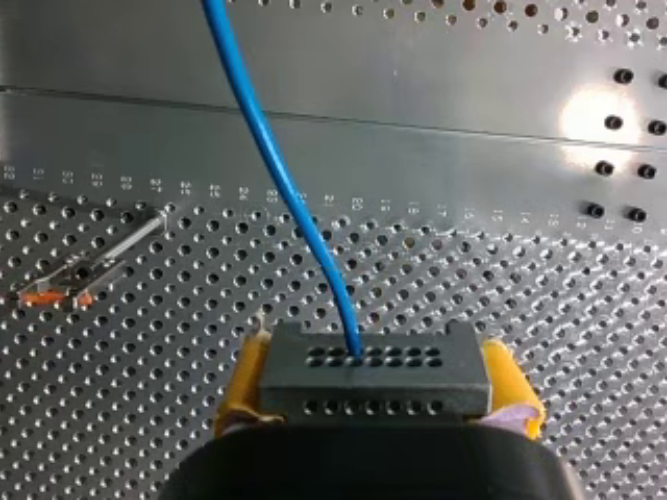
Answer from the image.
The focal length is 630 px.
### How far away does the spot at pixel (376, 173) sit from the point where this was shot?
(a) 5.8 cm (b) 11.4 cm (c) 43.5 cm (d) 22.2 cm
c

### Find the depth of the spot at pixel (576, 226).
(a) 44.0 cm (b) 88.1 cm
a

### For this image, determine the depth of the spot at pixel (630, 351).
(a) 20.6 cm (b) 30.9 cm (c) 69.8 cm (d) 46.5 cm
d

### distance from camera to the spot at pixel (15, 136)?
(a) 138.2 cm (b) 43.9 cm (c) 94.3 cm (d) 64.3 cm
b

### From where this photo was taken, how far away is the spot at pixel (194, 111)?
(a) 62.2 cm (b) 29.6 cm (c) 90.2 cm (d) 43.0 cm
d

